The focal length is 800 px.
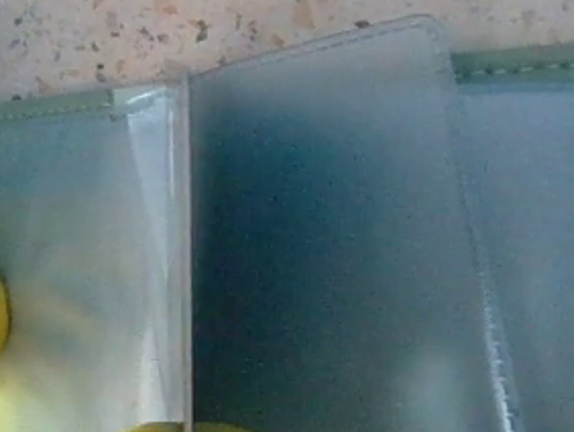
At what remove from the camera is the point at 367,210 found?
0.116 m

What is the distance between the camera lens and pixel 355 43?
117 millimetres

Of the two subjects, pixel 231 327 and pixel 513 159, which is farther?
pixel 231 327

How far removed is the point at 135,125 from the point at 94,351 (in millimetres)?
43

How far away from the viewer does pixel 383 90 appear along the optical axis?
4.52 inches

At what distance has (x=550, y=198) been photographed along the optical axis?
10.4 cm

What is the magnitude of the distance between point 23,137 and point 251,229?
59 mm

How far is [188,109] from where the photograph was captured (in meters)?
0.130

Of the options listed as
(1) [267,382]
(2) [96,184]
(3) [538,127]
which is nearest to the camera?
(3) [538,127]

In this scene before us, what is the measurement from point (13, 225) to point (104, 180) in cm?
2.8

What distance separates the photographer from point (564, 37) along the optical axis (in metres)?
0.104

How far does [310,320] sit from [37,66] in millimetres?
78

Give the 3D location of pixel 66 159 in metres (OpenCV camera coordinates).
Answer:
(-0.043, -0.011, 0.150)

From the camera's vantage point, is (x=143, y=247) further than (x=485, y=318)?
Yes

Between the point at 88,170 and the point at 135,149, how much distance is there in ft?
0.041

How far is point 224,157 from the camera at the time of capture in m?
0.129

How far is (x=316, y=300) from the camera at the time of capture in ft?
0.396

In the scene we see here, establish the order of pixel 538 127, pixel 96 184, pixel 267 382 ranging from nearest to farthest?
pixel 538 127 → pixel 267 382 → pixel 96 184

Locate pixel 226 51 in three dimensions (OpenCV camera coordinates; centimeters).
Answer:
(-1.0, -2.7, 13.1)

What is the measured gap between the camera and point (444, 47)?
0.111 metres

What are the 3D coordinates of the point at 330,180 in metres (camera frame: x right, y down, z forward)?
(0.006, -0.005, 0.119)

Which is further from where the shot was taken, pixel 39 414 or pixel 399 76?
pixel 39 414
